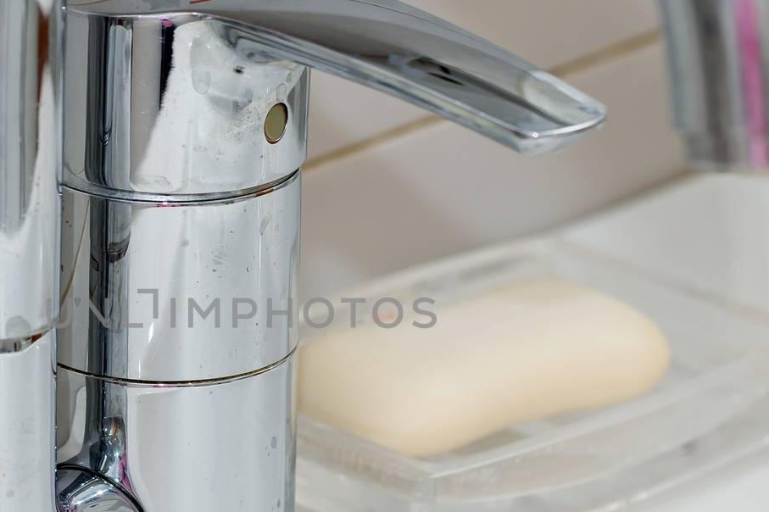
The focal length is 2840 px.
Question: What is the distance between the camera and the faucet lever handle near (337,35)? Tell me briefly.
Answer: Around 20.6 in.

